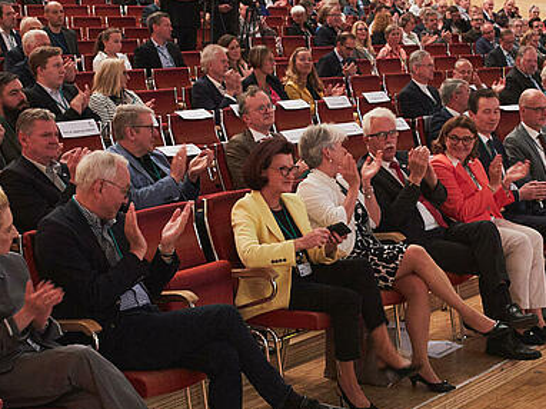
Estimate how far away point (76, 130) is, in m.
4.387
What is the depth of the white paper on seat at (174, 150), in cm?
426.6
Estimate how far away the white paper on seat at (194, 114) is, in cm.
512.1
